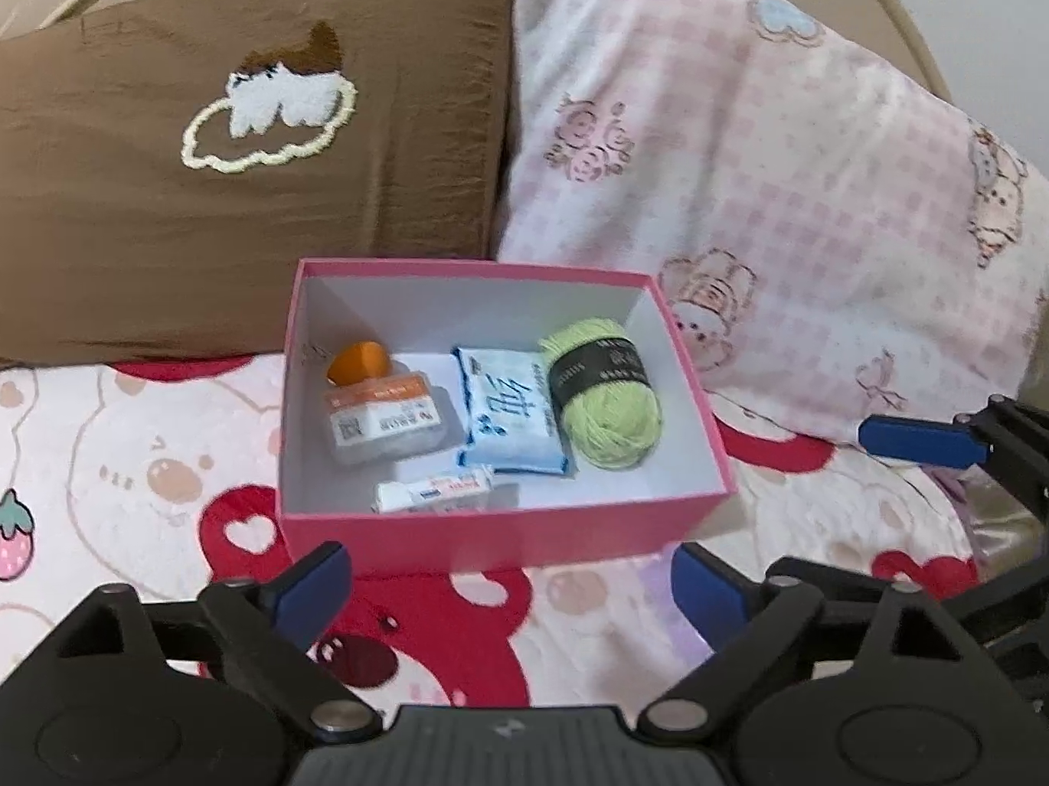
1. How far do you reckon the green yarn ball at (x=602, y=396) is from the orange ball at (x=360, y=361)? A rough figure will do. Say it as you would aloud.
One hundred ninety millimetres.
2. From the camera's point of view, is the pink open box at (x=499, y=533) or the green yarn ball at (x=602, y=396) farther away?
The green yarn ball.
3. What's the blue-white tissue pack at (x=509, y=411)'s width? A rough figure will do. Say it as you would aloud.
Seventy millimetres.
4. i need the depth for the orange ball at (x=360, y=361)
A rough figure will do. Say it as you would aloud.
Four hundred thirty-nine millimetres.
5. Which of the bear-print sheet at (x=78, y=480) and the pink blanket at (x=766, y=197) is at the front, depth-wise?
The bear-print sheet.
